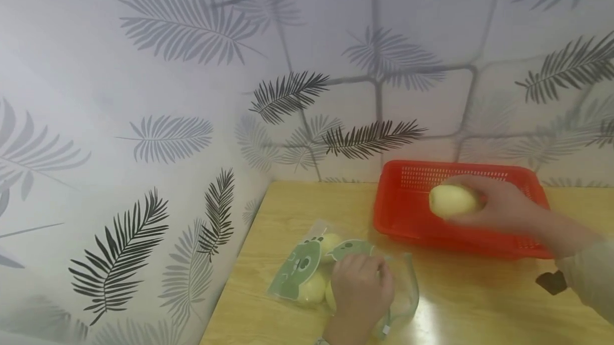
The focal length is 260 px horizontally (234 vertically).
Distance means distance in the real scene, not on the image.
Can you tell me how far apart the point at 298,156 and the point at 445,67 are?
45.6cm

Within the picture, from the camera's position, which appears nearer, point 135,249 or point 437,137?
point 135,249

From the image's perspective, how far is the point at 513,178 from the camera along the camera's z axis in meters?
0.637

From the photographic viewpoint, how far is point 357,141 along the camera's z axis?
28.24 inches

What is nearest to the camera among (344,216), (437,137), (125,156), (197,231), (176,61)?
(125,156)

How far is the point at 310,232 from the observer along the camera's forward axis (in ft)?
2.413

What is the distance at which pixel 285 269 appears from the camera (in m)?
0.654

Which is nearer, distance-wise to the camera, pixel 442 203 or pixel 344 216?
pixel 442 203

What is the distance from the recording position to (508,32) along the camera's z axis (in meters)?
0.459

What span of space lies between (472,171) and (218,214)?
68.0 cm

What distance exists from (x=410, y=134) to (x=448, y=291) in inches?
16.30

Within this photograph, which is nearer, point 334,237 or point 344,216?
point 334,237

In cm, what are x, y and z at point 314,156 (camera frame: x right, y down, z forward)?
(2.3, -5.4, 79.9)

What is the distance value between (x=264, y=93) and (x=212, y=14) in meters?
0.201

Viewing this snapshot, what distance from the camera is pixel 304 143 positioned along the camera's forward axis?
76.1 cm

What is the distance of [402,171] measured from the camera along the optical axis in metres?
0.747

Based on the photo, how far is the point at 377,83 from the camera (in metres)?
0.576

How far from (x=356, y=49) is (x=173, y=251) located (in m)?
0.572

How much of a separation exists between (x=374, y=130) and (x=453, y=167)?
242 millimetres

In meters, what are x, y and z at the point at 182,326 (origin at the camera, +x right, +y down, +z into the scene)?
(-0.267, 0.366, 0.547)

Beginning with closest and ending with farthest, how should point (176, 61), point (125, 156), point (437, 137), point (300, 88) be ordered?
point (125, 156)
point (176, 61)
point (300, 88)
point (437, 137)

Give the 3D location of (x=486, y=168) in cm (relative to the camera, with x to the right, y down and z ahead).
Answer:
(46.9, -1.1, 67.9)

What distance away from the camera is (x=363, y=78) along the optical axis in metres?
0.570
